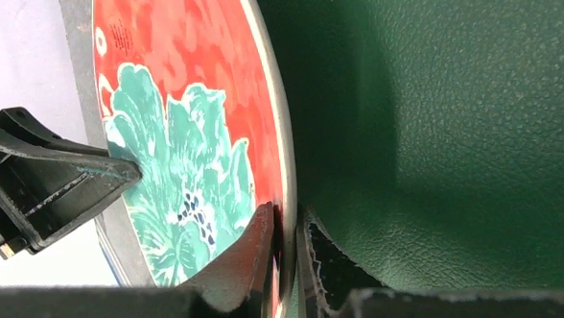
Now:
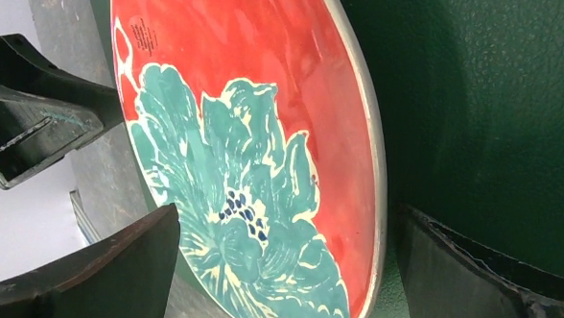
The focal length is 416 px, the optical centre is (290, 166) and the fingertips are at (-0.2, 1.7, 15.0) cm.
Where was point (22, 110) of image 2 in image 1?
[60, 167]
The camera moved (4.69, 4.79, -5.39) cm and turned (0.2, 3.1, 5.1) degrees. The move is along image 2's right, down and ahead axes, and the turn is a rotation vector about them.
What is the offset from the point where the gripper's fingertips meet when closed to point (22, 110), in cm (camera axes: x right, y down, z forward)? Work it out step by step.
Same point in image 1: (60, 167)
Lens distortion: small
With the camera's turn undone = (60, 167) rotated by (-0.2, -3.1, -5.1) degrees = (31, 191)
Shift in y = 191 - 110 = 81 px
Pixels from centre = 191 - 166 = 25 px
Depth = (focal length * move down - pixels from centre * move ahead) / shift = (416 * 4.79 - 25 * (-5.39)) / 81 = (1992.64 - (-134.75)) / 81 = 2127.39 / 81 = 26.3 cm
Right of the camera ~ -17.2 cm
Down from the camera ~ -3.6 cm
Offset = (right, down, depth) - fingertips = (-17.2, -3.6, 26.3) - (-0.2, 1.7, 15.0) = (-17.0, -5.3, 11.3) cm
Would closing now pinch that exact spot? no
